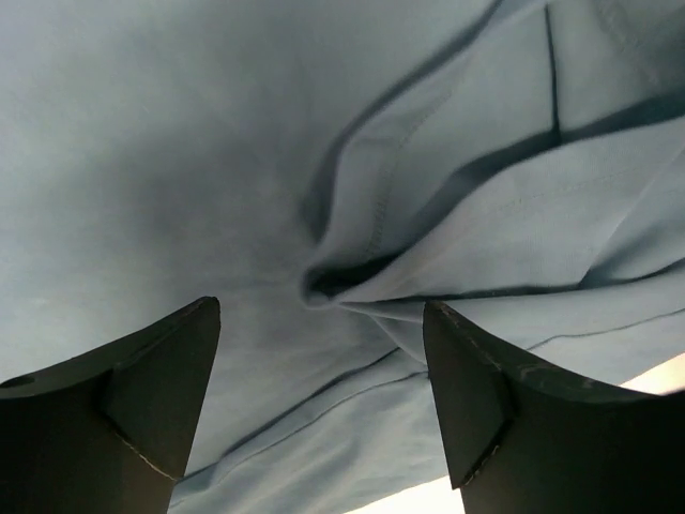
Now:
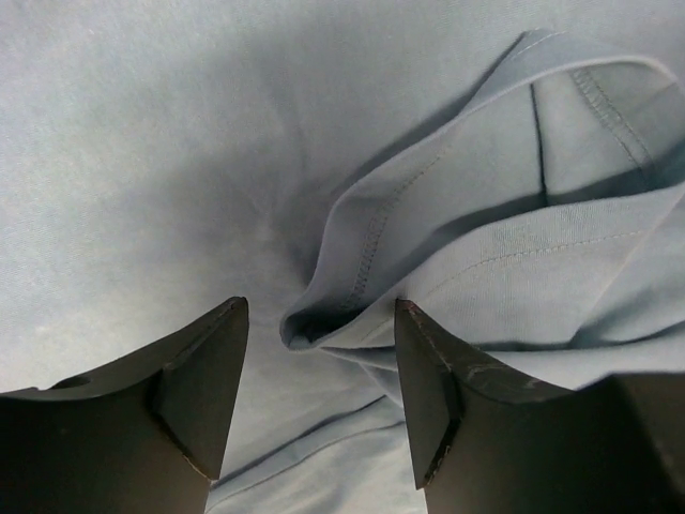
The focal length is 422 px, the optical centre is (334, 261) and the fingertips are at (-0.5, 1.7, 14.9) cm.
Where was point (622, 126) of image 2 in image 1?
[640, 50]
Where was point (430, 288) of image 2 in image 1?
[450, 238]
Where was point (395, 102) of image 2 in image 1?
[403, 32]
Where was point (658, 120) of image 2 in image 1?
[679, 41]
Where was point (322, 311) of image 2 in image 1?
[338, 262]
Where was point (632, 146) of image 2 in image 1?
[649, 71]
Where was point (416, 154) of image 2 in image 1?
[427, 90]
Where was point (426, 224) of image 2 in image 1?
[441, 168]
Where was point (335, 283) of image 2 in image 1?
[350, 234]
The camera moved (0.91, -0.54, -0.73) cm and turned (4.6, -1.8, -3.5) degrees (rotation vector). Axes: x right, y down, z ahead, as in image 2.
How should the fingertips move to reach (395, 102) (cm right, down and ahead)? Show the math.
Same point in image 1: (403, 32)
Lens distortion: small
Without the rotation = (403, 32) rotated by (-4.6, 1.8, 3.5) degrees = (426, 78)
Shift in x = 426 - 395 = 31 px
Pixels from centre = 426 - 334 = 92 px
Depth = (focal length · move right - pixels from centre · move ahead) / shift = (422 · 0.91 - 92 · (-0.73)) / 31 = (384.02 - (-67.16)) / 31 = 451.18 / 31 = 14.6 cm
Right of the camera = (x - centre x) · depth / focal length = (395 - 334) · 14.6 / 422 = 2.1 cm
Down from the camera = (y - centre y) · depth / focal length = (102 - 261) · 14.6 / 422 = -5.5 cm
Offset = (right, down, depth) - fingertips = (2.1, -5.5, 14.6) - (-0.5, 1.7, 14.9) = (2.6, -7.2, -0.3) cm
Is that point where the fingertips would close? no
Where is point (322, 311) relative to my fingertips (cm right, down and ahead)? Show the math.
Same point in image 1: (338, 262)
Lens distortion: small
Without the rotation = (338, 262) rotated by (-4.6, 1.8, 3.5) degrees = (350, 297)
Shift in x = 350 - 322 = 28 px
Pixels from centre = 350 - 334 = 16 px
Depth = (focal length · move right - pixels from centre · move ahead) / shift = (422 · 0.91 - 16 · (-0.73)) / 28 = (384.02 - (-11.68)) / 28 = 395.7 / 28 = 14.1 cm
Right of the camera = (x - centre x) · depth / focal length = (322 - 334) · 14.1 / 422 = -0.4 cm
Down from the camera = (y - centre y) · depth / focal length = (311 - 261) · 14.1 / 422 = 1.7 cm
Offset = (right, down, depth) - fingertips = (-0.4, 1.7, 14.1) - (-0.5, 1.7, 14.9) = (0.1, 0.0, -0.8) cm
Is that point where the fingertips would close? yes
